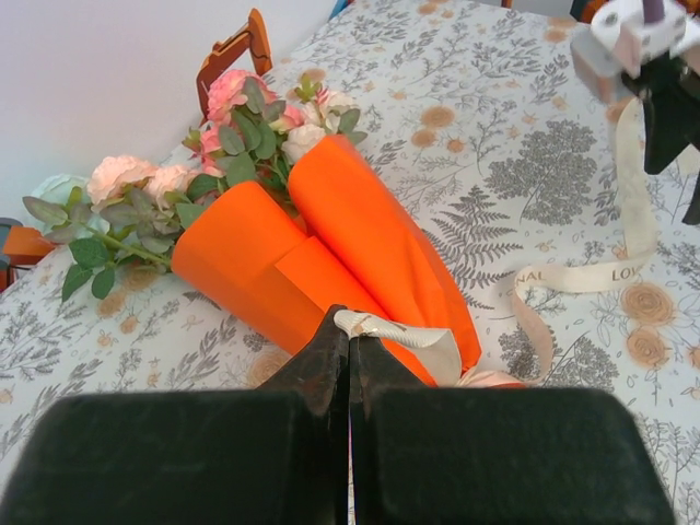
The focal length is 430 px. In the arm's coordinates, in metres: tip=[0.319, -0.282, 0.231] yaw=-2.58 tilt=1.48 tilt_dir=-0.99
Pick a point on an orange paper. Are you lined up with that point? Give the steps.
Orange paper: at (361, 230)
Spot straight below the gripper: (400, 449)
Gap right in the picture ≈ -0.015 m
Gap up in the picture ≈ 0.140 m
Picture right, in the arm's axes = (cos(yaw), sin(yaw)) = (cos(-2.58), sin(-2.58)) = (-0.846, -0.533)
Picture up, in the arm's axes = (-sin(yaw), cos(yaw)) = (0.533, -0.846)
Move = gap right × picture right + gap up × picture up = -0.015 × (-0.846, -0.533) + 0.140 × (0.533, -0.846) = (0.087, -0.110) m
New position = tip + move = (0.319, -0.282) + (0.087, -0.110) = (0.406, -0.392) m
Length of the move = √(0.087² + (-0.110)²) = 0.140 m
Lined up (within 0.02 m)? 0.140 ≥ 0.02, so no
